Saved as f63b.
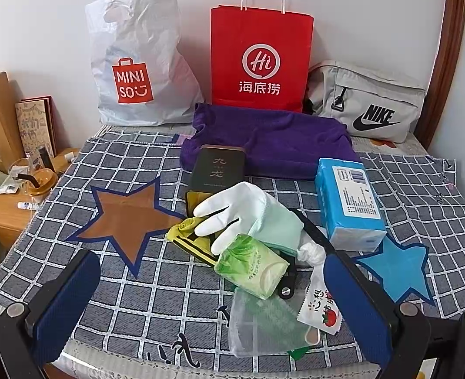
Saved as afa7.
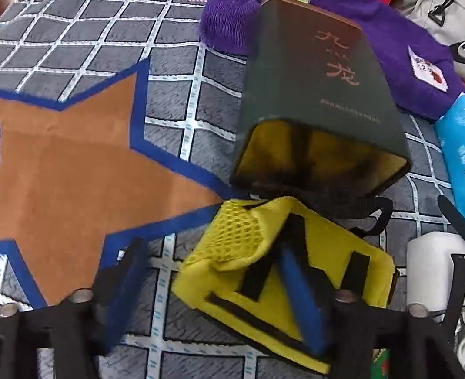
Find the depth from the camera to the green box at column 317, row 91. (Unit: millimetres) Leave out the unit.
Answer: 102
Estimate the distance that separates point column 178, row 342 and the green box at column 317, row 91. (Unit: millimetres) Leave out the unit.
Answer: 123
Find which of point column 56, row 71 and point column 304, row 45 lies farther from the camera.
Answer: point column 56, row 71
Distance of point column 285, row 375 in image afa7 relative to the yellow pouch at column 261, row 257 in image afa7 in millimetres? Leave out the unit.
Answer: 64
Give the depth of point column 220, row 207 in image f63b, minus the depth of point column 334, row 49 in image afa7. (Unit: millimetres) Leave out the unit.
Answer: 245
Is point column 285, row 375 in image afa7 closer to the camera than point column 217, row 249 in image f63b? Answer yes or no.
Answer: yes
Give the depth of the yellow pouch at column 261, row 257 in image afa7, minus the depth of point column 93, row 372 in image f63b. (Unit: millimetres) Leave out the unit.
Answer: -116
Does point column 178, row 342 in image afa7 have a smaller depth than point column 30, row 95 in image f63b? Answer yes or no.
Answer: yes
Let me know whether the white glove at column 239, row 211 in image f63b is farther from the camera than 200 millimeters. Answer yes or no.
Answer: yes
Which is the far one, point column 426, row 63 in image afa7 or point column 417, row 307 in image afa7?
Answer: point column 426, row 63 in image afa7
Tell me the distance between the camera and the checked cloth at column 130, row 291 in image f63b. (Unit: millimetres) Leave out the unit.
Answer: 307
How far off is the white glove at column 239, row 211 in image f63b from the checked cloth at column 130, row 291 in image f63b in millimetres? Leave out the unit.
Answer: 181
